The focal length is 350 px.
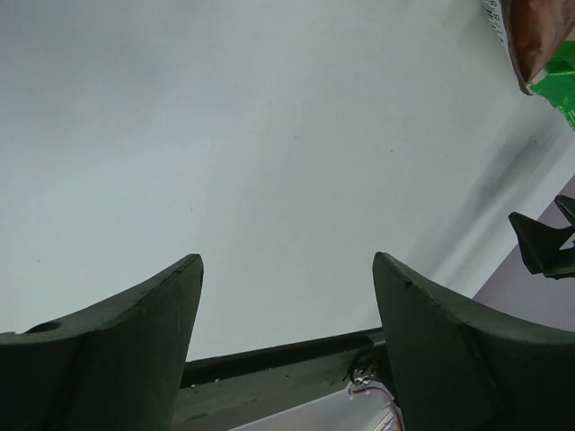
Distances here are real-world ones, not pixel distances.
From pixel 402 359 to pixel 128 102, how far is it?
0.182m

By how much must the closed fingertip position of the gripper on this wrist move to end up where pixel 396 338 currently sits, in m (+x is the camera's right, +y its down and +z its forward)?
(0.037, 0.022, -0.033)

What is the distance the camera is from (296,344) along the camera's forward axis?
459mm

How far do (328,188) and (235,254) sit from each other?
0.101 m

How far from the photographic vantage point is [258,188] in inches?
10.75

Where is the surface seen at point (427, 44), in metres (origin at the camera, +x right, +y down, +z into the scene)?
(0.109, -0.139, 0.278)

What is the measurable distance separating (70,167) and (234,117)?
10.0 centimetres

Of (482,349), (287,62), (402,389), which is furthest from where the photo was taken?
(287,62)

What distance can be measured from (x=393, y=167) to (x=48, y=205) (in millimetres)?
288

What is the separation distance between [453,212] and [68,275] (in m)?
0.450

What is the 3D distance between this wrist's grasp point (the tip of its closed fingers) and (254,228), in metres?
0.149

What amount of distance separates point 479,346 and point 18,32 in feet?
0.673

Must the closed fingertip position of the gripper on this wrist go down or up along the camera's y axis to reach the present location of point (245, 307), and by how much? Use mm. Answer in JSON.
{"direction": "down", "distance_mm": 72}

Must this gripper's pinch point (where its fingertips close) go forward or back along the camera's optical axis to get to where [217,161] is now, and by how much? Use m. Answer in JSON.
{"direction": "forward", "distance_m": 0.091}

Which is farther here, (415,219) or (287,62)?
(415,219)

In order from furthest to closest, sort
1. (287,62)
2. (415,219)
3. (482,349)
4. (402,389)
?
(415,219)
(287,62)
(402,389)
(482,349)

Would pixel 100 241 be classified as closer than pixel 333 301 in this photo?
Yes

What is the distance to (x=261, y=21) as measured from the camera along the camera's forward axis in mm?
202

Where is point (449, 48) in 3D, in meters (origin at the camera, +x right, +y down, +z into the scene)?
(0.135, -0.143, 0.294)

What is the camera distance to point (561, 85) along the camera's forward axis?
10.41 inches

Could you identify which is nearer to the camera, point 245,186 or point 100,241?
point 100,241

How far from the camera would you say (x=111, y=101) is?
0.185 metres

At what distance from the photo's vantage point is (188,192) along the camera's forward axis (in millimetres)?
242

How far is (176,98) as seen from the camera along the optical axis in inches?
7.95

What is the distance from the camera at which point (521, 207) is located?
616 mm

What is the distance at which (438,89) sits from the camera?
317 millimetres

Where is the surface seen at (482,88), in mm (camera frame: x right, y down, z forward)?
(193, -131, 350)
